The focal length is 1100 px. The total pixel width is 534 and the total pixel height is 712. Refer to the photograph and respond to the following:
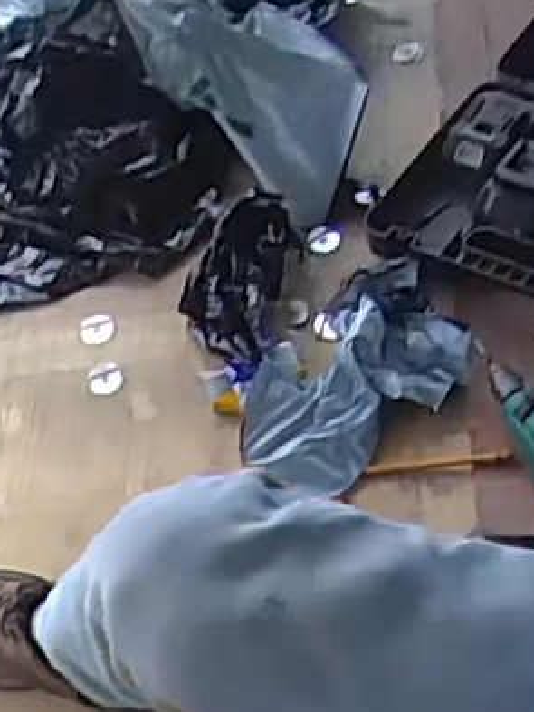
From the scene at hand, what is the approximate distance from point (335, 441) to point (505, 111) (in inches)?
17.59

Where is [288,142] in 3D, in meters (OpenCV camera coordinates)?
(0.024, -0.220, 1.164)

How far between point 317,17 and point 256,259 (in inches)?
14.80

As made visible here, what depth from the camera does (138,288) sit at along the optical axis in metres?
1.169

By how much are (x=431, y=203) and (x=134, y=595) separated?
30.37 inches

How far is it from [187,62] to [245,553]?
0.823 metres

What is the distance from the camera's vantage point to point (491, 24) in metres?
1.441

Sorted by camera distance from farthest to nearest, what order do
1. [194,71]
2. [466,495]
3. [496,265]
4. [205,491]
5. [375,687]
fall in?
[194,71], [496,265], [466,495], [205,491], [375,687]

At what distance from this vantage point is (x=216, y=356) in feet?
3.397

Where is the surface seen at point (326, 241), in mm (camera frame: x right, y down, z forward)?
(64, -120, 1174)

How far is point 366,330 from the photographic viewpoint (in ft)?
3.335

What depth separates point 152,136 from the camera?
1.262 metres

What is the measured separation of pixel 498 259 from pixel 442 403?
0.161m

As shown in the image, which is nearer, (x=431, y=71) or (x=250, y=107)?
(x=250, y=107)

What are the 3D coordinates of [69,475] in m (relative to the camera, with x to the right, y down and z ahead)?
(-0.180, 0.110, 1.017)

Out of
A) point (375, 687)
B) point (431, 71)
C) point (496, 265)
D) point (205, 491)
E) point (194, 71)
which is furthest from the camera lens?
point (431, 71)

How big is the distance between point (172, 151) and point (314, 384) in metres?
0.388

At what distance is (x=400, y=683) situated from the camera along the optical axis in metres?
0.419

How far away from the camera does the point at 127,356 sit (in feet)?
3.641

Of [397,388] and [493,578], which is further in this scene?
[397,388]

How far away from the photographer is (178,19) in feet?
3.852

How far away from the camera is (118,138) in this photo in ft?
4.126

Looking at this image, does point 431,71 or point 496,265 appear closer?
point 496,265
